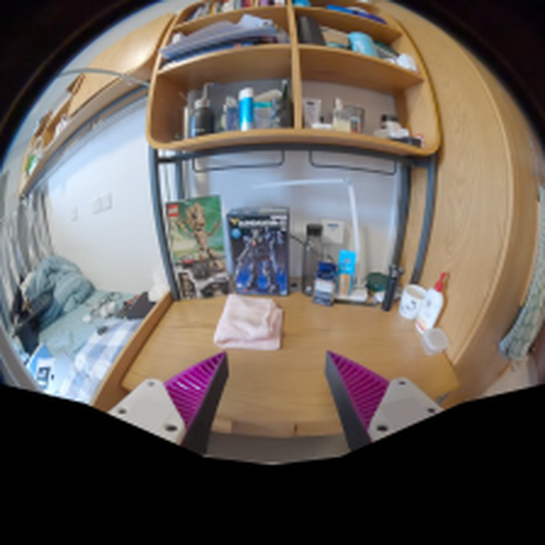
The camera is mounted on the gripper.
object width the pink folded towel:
17.9 centimeters
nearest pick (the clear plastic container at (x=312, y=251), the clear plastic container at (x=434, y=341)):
The clear plastic container at (x=434, y=341)
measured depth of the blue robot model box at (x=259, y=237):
67.1 centimeters
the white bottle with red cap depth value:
50.5 centimeters
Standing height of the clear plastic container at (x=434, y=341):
4.2 centimeters
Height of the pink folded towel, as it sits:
5.8 centimeters
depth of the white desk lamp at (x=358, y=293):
73.9 centimeters
